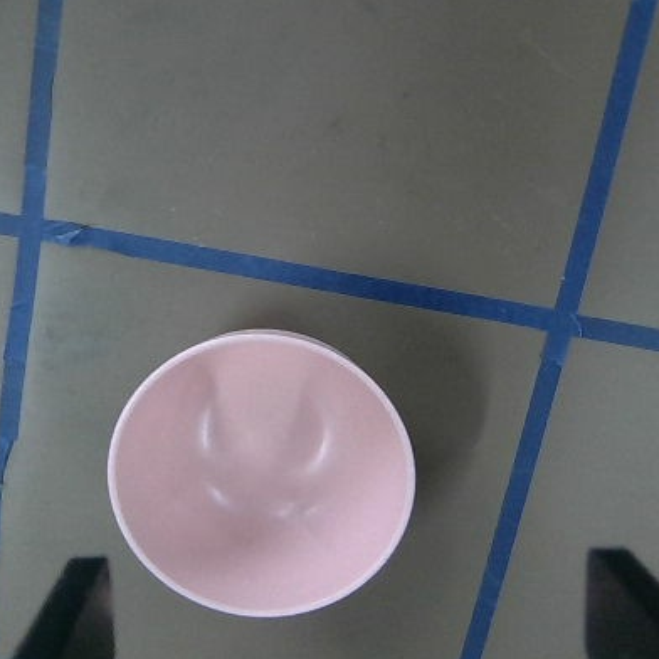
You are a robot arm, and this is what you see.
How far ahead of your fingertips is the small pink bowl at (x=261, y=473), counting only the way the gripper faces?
19.3 cm

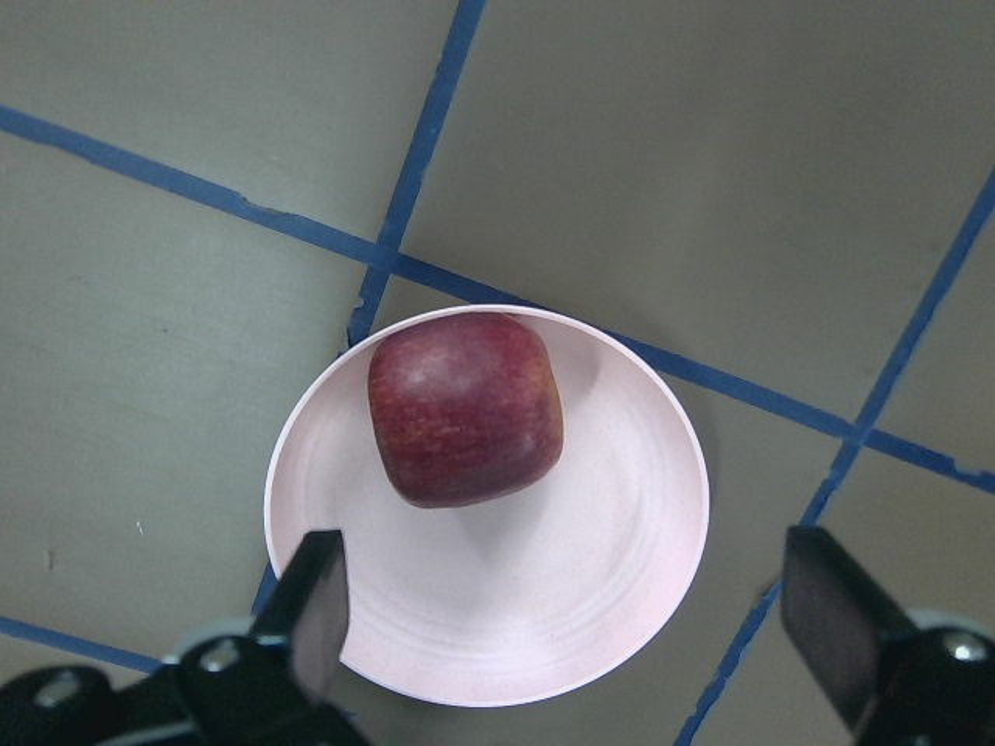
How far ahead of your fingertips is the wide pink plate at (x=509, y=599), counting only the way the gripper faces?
18.1 cm

